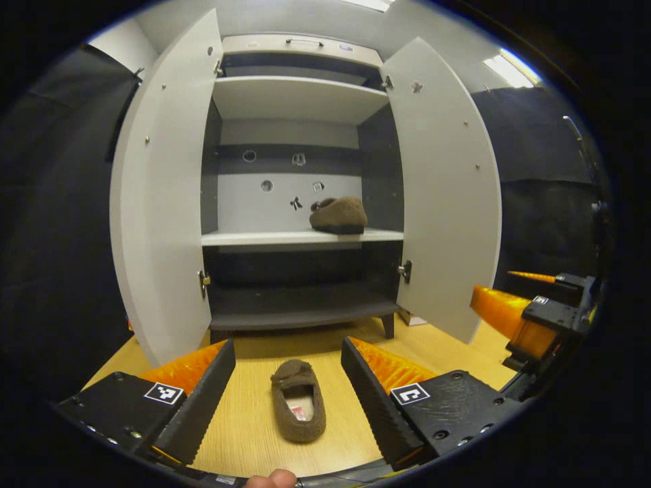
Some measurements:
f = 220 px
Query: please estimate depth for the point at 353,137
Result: ~26.4 in.
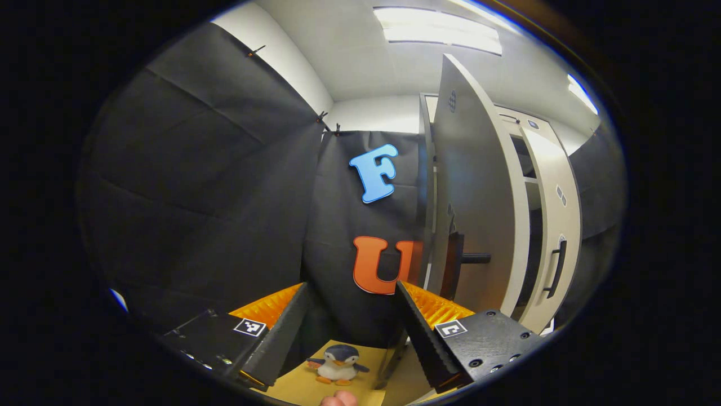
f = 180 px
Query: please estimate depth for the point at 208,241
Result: ~16.5 in.
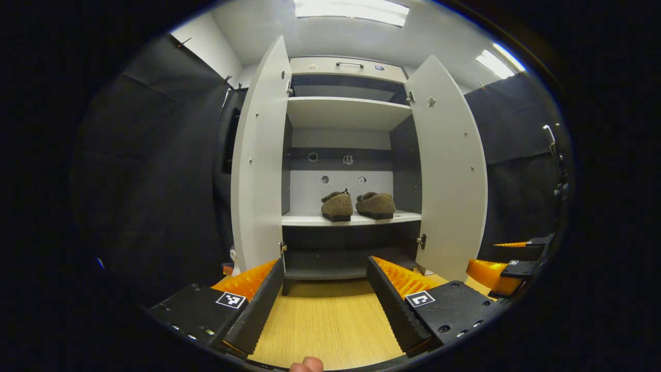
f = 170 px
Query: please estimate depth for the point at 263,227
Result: ~12.1 in.
